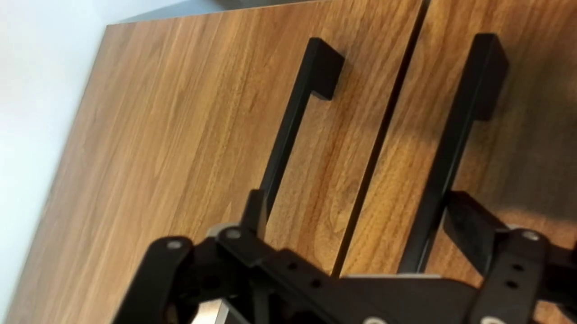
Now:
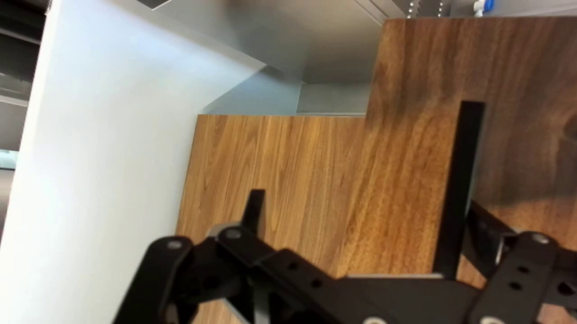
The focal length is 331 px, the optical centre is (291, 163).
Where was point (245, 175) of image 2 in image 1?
[139, 101]
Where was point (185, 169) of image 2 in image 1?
[80, 96]
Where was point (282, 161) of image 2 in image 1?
[184, 78]
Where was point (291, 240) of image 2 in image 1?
[173, 192]
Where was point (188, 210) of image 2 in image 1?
[72, 149]
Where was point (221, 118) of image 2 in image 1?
[129, 27]
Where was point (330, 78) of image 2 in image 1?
hidden
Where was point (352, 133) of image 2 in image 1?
[280, 28]
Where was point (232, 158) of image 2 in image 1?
[130, 79]
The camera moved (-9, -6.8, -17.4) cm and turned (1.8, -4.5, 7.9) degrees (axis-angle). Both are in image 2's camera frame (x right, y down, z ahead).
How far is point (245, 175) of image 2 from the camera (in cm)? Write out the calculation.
Same point in image 1: (139, 101)
Lens distortion: small
With the camera's turn undone = (139, 101) rotated by (-1.8, 4.5, -7.9) degrees = (164, 132)
Disparity in x = 164 − 245 = -81 px
Pixels from centre = 164 − 291 = -127 px
Depth = (focal length × move right − pixels from centre × move ahead) / disparity = (331 × (-9) − (-127) × (-17.4)) / (-81) = (-2979 − 2209.8) / (-81) = -5188.8 / (-81) = 64.1 cm
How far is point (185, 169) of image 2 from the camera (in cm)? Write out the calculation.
Same point in image 1: (80, 96)
Lens distortion: small
With the camera's turn undone = (80, 96) rotated by (-1.8, 4.5, -7.9) degrees = (110, 136)
Disparity in x = 110 − 185 = -75 px
Pixels from centre = 110 − 291 = -181 px
Depth = (focal length × move right − pixels from centre × move ahead) / disparity = (331 × (-9) − (-181) × (-17.4)) / (-75) = (-2979 − 3149.4) / (-75) = -6128.4 / (-75) = 81.7 cm
